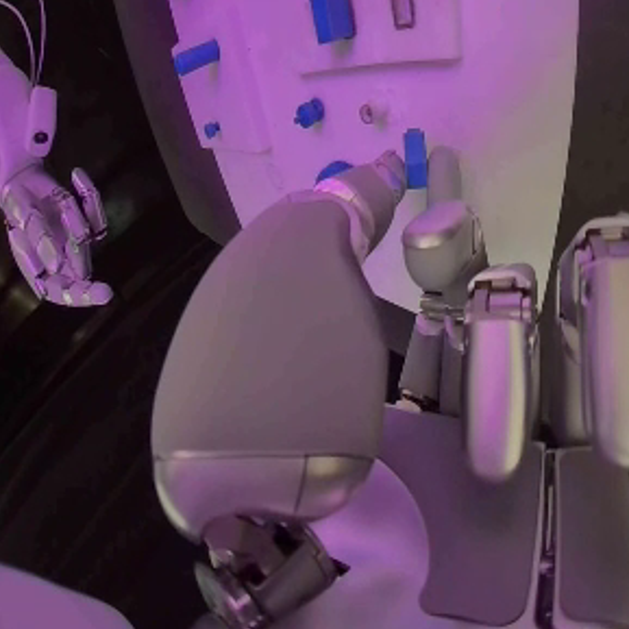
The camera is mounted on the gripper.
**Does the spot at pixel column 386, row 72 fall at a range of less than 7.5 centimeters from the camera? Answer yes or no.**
no

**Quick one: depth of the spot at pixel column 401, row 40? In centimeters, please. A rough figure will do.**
around 11 centimeters

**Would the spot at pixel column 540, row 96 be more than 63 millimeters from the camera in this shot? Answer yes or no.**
yes

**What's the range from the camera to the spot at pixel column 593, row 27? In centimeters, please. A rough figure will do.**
around 5 centimeters

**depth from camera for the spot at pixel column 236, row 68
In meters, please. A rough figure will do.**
around 0.21 meters

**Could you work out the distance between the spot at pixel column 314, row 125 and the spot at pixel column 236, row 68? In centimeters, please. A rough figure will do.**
around 8 centimeters

